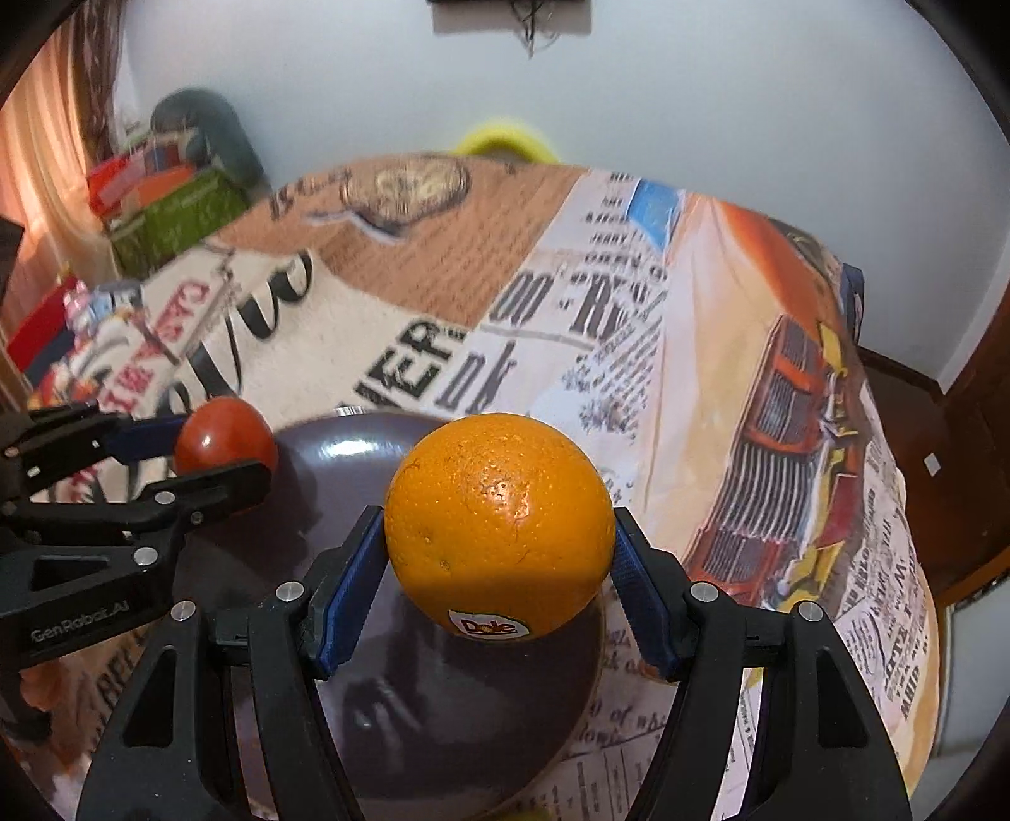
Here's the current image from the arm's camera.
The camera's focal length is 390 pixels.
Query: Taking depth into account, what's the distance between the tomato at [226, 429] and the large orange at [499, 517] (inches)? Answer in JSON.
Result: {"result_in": 4.5}
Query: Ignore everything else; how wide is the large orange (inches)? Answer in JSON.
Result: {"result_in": 2.3}
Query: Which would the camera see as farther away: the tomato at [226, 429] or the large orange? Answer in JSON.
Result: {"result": "tomato"}
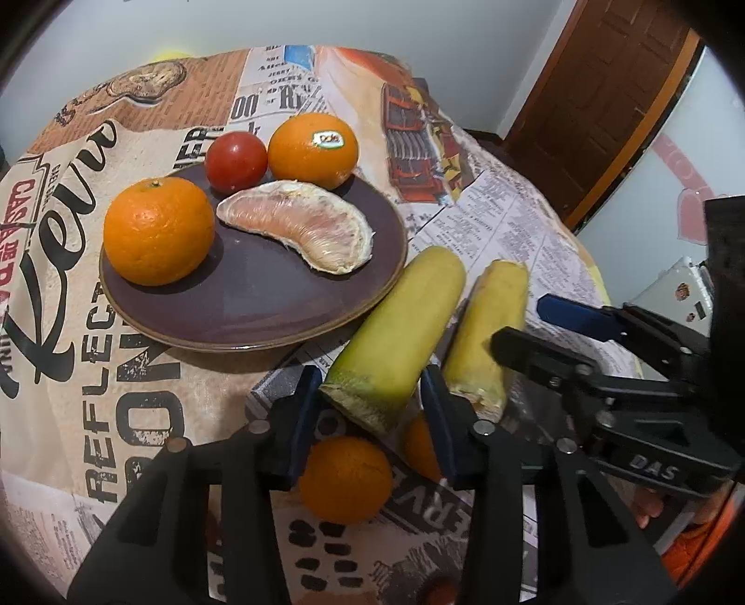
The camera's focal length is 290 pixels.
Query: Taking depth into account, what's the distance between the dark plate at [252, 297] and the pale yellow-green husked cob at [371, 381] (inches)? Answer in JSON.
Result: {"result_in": 2.9}
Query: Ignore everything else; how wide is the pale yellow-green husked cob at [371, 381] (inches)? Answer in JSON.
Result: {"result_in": 1.3}
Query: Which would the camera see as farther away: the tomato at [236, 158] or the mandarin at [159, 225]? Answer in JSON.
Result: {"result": "tomato"}
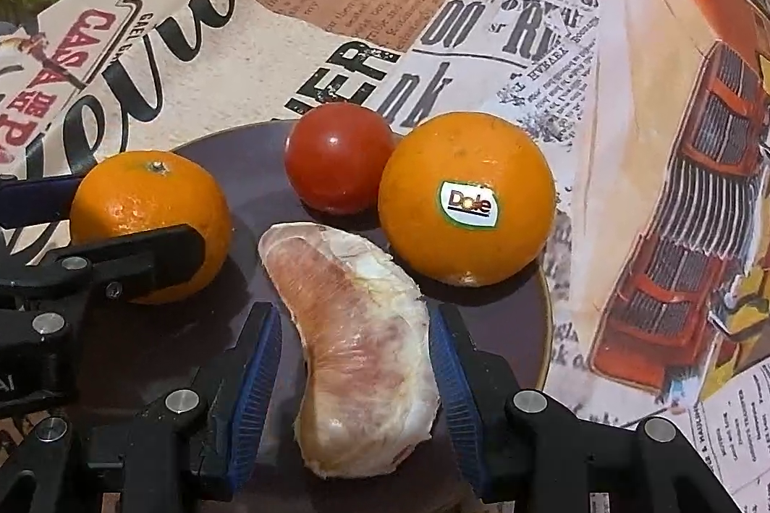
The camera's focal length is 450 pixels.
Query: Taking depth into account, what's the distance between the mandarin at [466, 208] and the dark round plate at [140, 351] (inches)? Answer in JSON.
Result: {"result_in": 5.1}
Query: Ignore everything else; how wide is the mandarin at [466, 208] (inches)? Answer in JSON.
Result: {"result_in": 2.5}
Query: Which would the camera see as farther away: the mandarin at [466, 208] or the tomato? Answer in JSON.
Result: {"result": "tomato"}
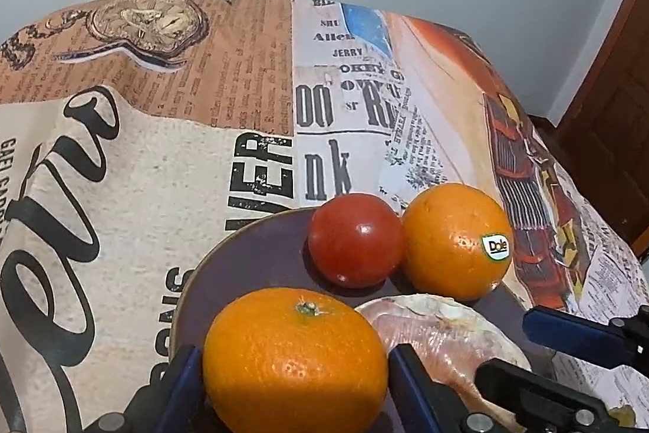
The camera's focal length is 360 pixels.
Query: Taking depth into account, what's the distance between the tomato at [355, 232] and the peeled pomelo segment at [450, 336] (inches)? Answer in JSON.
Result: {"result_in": 2.6}
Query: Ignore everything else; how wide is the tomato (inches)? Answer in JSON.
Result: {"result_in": 1.9}
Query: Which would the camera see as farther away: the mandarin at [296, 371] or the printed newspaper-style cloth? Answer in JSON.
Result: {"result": "printed newspaper-style cloth"}
